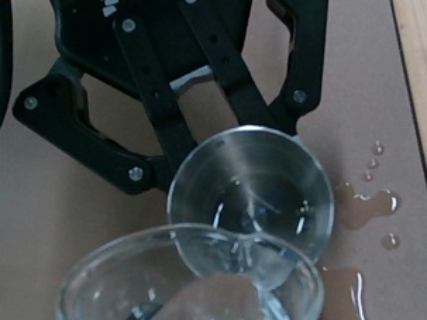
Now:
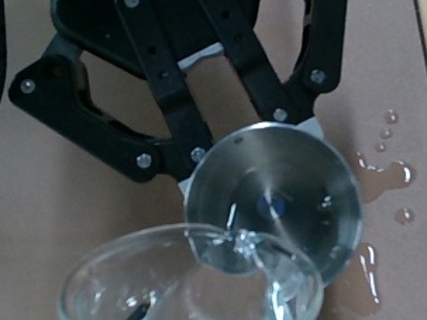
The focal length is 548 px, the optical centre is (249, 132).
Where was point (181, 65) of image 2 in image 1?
[172, 85]
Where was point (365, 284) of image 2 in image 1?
[353, 309]
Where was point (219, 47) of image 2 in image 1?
[208, 69]
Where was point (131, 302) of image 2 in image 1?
moved
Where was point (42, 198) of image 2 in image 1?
[43, 230]
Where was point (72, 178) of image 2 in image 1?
[72, 211]
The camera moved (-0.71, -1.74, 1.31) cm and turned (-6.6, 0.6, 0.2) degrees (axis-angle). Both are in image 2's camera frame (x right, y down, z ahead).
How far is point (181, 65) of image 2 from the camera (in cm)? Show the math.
Same point in image 1: (172, 85)
Lens distortion: small
With the camera's turn undone = (172, 85) rotated by (6.6, -0.6, -0.2) degrees = (165, 21)
Disparity in y = 21 - 65 = -44 px
Pixels from centre = 21 - 132 = -111 px
Depth = (focal length * move down - pixels from centre * move ahead) / disparity = (548 * (-1.74) - (-111) * 1.31) / (-44) = (-953.52 - (-145.41)) / (-44) = -808.11 / (-44) = 18.4 cm
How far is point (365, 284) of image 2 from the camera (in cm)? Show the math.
Same point in image 1: (353, 309)
Lens distortion: small
With the camera's turn undone = (353, 309) rotated by (6.6, -0.6, -0.2) degrees = (345, 241)
Disparity in y = 241 - 284 = -43 px
Pixels from centre = 241 - 132 = 109 px
Depth = (focal length * move down - pixels from centre * move ahead) / disparity = (548 * (-1.74) - 109 * 1.31) / (-43) = (-953.52 - 142.79) / (-43) = -1096.31 / (-43) = 25.5 cm
